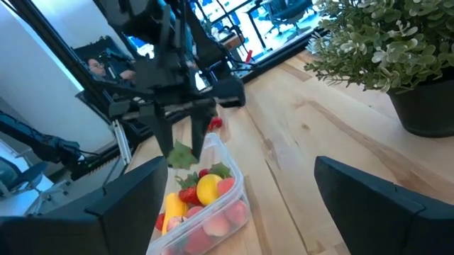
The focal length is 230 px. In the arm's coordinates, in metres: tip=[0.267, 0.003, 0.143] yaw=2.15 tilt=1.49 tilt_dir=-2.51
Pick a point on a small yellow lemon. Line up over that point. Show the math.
Small yellow lemon: pixel (208, 189)
Where the gripper would land: below the picture
Gap right in the picture ≈ -0.105 m
Gap up in the picture ≈ 0.157 m
Picture right, in the arm's axes = (cos(yaw), sin(yaw)) = (cos(2.15), sin(2.15)) = (-0.547, 0.837)
Picture up, in the arm's axes = (-sin(yaw), cos(yaw)) = (-0.837, -0.547)
Move = gap right * picture right + gap up * picture up = -0.105 * (-0.547, 0.837) + 0.157 * (-0.837, -0.547) = (-0.074, -0.174) m
Target = tip + move = (0.267, 0.003) + (-0.074, -0.174) = (0.193, -0.171) m
Distance to move = sqrt((-0.074)^2 + (-0.174)^2) = 0.189 m
Lined up before moving (within 0.02 m)? 0.189 >= 0.02, so no
